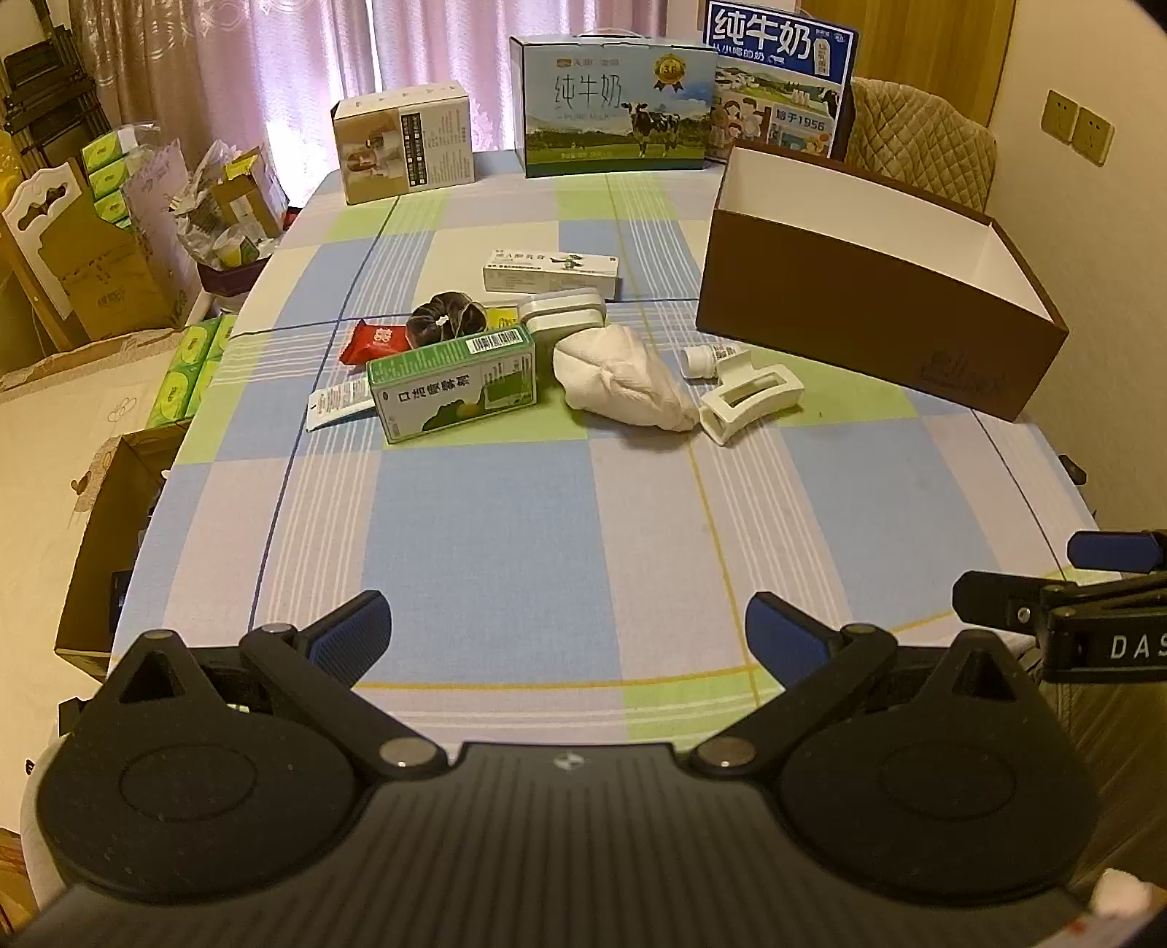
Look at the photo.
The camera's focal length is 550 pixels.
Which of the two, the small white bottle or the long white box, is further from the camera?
the long white box
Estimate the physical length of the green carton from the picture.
approximately 11.5 centimeters
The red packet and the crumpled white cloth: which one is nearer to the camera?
the crumpled white cloth
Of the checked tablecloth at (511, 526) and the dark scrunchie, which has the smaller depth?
the checked tablecloth
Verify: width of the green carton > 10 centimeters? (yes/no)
no
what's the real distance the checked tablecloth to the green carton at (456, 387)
approximately 10.4 centimeters
